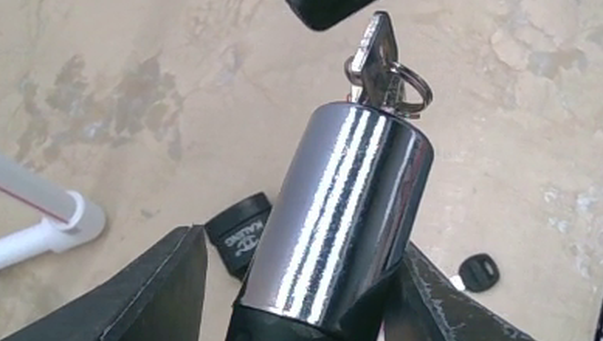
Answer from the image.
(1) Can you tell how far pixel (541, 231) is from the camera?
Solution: about 0.502 m
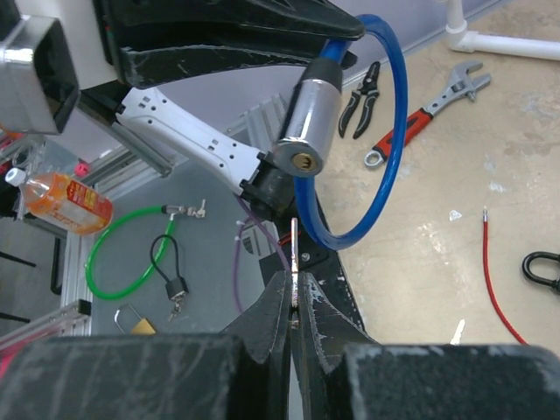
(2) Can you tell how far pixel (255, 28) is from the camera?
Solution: about 0.198 m
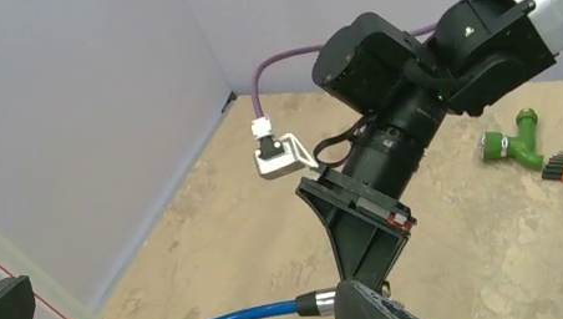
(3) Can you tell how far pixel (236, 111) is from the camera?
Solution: about 1.152 m
